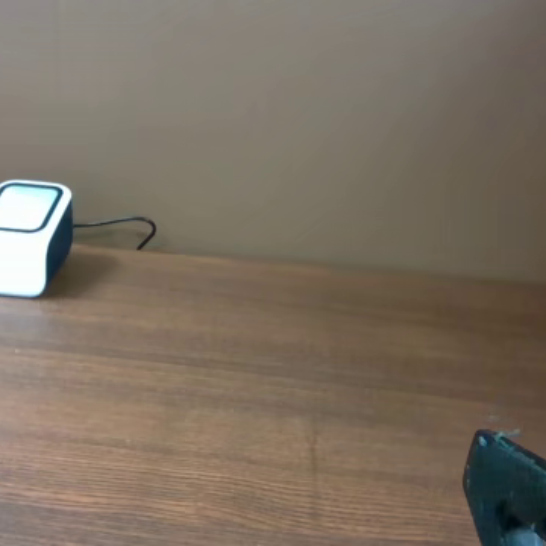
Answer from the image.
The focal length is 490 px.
Prompt: How far forward of the tool tip is the white barcode scanner, along the tool axis, in cm?
Response: 38.2

Prompt: Which way to the white barcode scanner from the tool tip, left or right?
Response: left

